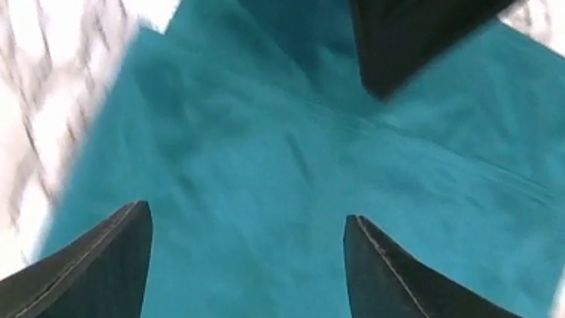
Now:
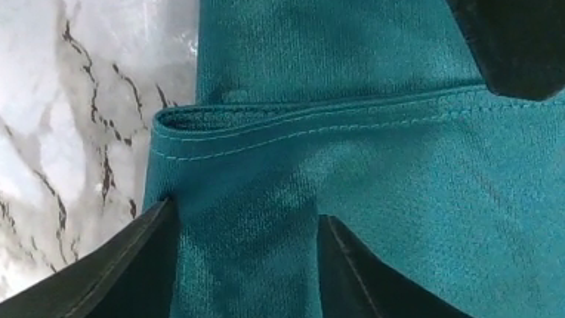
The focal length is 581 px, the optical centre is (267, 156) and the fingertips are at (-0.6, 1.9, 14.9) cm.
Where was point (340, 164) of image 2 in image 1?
[227, 108]
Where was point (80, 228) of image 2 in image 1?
[56, 82]
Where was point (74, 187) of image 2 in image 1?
[63, 57]
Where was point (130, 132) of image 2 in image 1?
[112, 42]
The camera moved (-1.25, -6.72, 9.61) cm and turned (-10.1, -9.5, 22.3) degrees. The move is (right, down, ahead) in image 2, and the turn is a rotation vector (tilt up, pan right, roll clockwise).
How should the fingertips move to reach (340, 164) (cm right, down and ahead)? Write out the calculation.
In image 1: (227, 108)
Lens distortion: small
Corrected for the turn = (227, 108) rotated by (10.1, 9.5, -22.3) degrees = (286, 5)
Parallax in y = 5 - 164 = -159 px
Pixels from centre = 5 - 156 = -151 px
Depth = (focal length · move down - pixels from centre · move ahead) / parallax = (581 · (-6.72) - (-151) · 9.61) / (-159) = (-3904.32 - (-1451.11)) / (-159) = -2453.21 / (-159) = 15.4 cm
Right of the camera = (x - centre x) · depth / focal length = (340 - 267) · 15.4 / 581 = 1.9 cm
Down from the camera = (y - centre y) · depth / focal length = (164 - 156) · 15.4 / 581 = 0.2 cm
From the fingertips = (right, down, depth) - fingertips = (1.9, 0.2, 15.4) - (-0.6, 1.9, 14.9) = (2.5, -1.7, 0.5) cm
Is that point where the fingertips would close? no
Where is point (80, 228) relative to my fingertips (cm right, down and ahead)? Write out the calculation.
In image 1: (56, 82)
Lens distortion: small
Corrected for the turn = (56, 82) rotated by (10.1, 9.5, -22.3) degrees = (123, 50)
Parallax in y = 50 - 228 = -178 px
Pixels from centre = 50 - 156 = -106 px
Depth = (focal length · move down - pixels from centre · move ahead) / parallax = (581 · (-6.72) - (-106) · 9.61) / (-178) = (-3904.32 - (-1018.66)) / (-178) = -2885.66 / (-178) = 16.2 cm
Right of the camera = (x - centre x) · depth / focal length = (80 - 267) · 16.2 / 581 = -5.2 cm
Down from the camera = (y - centre y) · depth / focal length = (228 - 156) · 16.2 / 581 = 2.0 cm
From the fingertips = (right, down, depth) - fingertips = (-5.2, 2.0, 16.2) - (-0.6, 1.9, 14.9) = (-4.6, 0.1, 1.3) cm
Is that point where the fingertips would close? maybe
